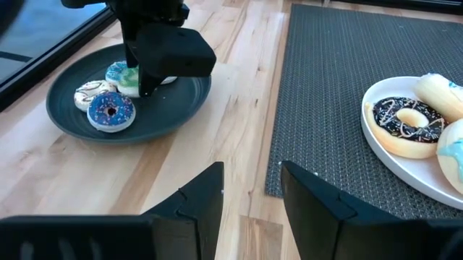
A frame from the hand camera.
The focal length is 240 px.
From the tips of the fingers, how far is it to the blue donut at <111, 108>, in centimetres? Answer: 21.5 cm
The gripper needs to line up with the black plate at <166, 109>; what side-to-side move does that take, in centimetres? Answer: 9.4 cm to the left
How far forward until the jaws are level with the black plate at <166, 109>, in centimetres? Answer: 18.7 cm
